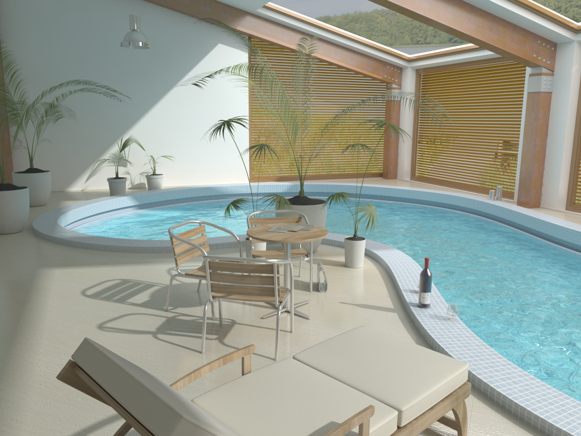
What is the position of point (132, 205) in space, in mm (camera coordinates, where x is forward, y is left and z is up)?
(10603, 3330, 257)

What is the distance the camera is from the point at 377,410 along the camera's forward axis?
217cm

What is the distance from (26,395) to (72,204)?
269 inches

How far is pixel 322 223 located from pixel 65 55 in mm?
8019

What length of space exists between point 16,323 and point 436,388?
11.3ft

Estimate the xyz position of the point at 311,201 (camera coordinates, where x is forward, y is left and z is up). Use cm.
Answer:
(621, -26, 21)

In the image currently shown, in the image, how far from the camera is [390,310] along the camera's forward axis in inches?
177

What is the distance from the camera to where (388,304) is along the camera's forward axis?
4.64 meters

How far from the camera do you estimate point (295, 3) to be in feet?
63.8

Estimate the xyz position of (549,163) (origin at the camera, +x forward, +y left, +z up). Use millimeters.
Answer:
(9568, -4926, 1041)

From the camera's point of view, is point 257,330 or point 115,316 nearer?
point 257,330

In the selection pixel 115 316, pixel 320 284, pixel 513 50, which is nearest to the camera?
pixel 115 316

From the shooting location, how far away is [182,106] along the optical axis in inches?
478

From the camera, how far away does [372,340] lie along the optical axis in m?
2.85

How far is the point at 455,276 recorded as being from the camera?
6.33 metres

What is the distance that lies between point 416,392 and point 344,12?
18.7 m

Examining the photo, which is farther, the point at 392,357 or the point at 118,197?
the point at 118,197

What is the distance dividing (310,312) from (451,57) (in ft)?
31.3

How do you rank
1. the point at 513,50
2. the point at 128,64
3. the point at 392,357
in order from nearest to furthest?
1. the point at 392,357
2. the point at 513,50
3. the point at 128,64

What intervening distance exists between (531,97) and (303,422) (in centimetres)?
922

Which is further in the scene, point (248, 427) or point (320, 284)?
point (320, 284)

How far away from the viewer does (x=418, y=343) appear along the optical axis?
3.82 m

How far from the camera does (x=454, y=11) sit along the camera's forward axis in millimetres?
8324
